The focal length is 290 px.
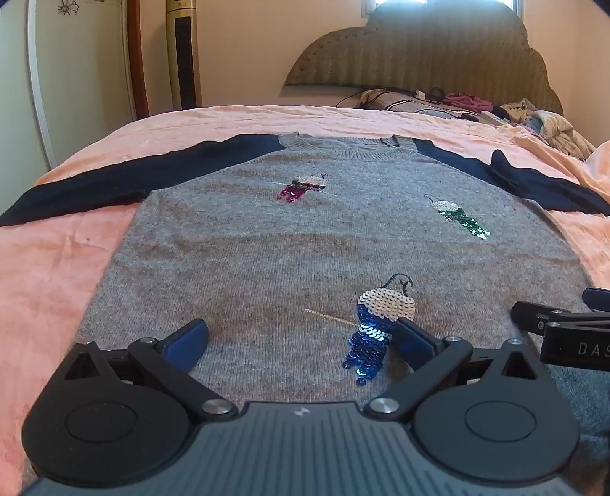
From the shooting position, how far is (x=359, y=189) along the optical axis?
26.7cm

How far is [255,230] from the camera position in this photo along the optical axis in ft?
0.668

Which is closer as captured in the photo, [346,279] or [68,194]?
[346,279]

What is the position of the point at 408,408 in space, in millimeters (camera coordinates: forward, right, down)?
(56, 25, 36)

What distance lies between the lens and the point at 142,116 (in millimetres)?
1197

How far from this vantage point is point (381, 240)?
7.84 inches

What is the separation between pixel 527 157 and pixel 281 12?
47.92 inches

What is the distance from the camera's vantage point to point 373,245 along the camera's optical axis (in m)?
0.194

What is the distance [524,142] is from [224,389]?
0.764 metres

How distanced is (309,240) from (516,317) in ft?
0.493

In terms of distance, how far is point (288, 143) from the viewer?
14.36 inches

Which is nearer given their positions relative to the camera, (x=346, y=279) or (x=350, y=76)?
(x=346, y=279)

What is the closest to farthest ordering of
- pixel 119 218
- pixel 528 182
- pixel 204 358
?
1. pixel 204 358
2. pixel 119 218
3. pixel 528 182

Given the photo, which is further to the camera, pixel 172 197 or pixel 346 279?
pixel 172 197

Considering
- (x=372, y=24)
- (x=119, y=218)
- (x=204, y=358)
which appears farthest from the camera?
(x=372, y=24)

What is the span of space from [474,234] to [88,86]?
1252mm

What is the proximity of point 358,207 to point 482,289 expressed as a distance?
122 millimetres

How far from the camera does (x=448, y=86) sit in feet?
4.001

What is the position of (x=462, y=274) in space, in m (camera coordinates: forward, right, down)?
(0.172, 0.110, 0.013)

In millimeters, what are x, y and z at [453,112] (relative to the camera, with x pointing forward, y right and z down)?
(905, 601, -558)

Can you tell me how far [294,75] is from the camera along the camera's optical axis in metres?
1.172

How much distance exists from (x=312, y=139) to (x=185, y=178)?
7.81 inches

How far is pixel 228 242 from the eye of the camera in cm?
19.2
